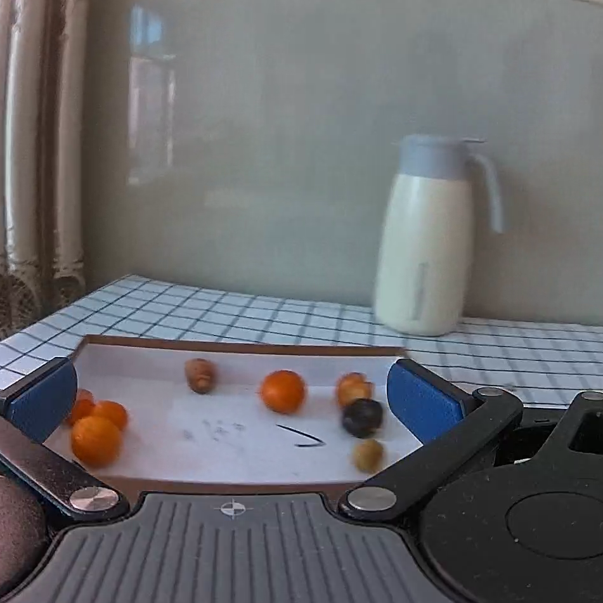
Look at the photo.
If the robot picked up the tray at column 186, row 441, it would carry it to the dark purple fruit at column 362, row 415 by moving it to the right in the frame.
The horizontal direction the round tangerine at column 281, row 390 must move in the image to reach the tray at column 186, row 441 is left.
